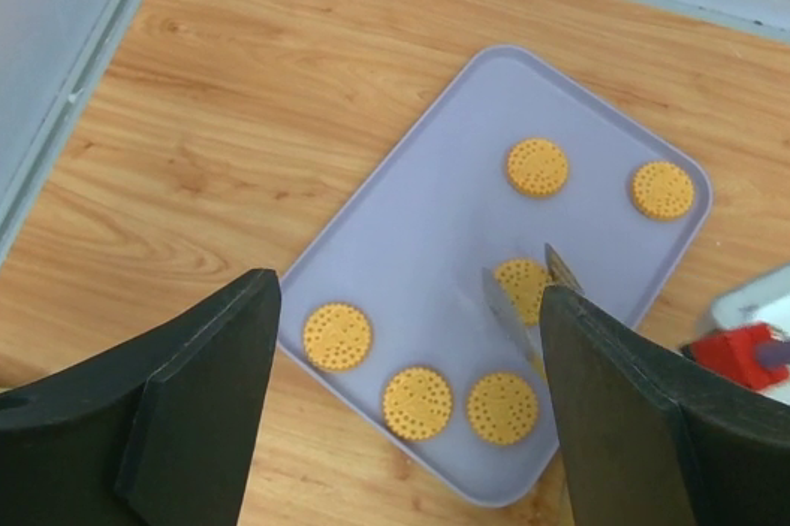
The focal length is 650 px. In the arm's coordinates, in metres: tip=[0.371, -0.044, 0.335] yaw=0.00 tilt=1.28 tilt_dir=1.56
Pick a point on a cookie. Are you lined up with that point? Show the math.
Cookie: pixel (419, 392)
Going straight down, the gripper lands at: (390, 419)
Gap right in the picture ≈ 0.020 m
Gap up in the picture ≈ 0.018 m
Picture right, in the arm's axes = (cos(yaw), sin(yaw)) = (cos(0.00), sin(0.00)) = (1.000, 0.000)
Picture up, in the arm's axes = (-sin(yaw), cos(yaw)) = (0.000, 1.000)
Move = gap right × picture right + gap up × picture up = 0.020 × (1.000, 0.000) + 0.018 × (0.000, 1.000) = (0.020, 0.018) m
Target = tip + move = (0.371, -0.044) + (0.020, 0.018) = (0.391, -0.026) m
Length of the move = √(0.020² + 0.018²) = 0.027 m
Lined up (within 0.02 m)? 0.027 ≥ 0.02, so no
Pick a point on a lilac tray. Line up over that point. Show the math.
Lilac tray: pixel (437, 220)
Going straight down, the gripper lands at: (390, 419)
Gap right in the picture ≈ 0.032 m
Gap up in the picture ≈ 0.146 m
Picture right, in the arm's axes = (cos(yaw), sin(yaw)) = (cos(0.00), sin(0.00)) = (1.000, 0.000)
Picture up, in the arm's axes = (-sin(yaw), cos(yaw)) = (0.000, 1.000)
Move = gap right × picture right + gap up × picture up = 0.032 × (1.000, 0.000) + 0.146 × (0.000, 1.000) = (0.032, 0.146) m
Target = tip + move = (0.371, -0.044) + (0.032, 0.146) = (0.403, 0.102) m
Length of the move = √(0.032² + 0.146²) = 0.149 m
Already lined up (within 0.02 m)? 0.149 ≥ 0.02, so no
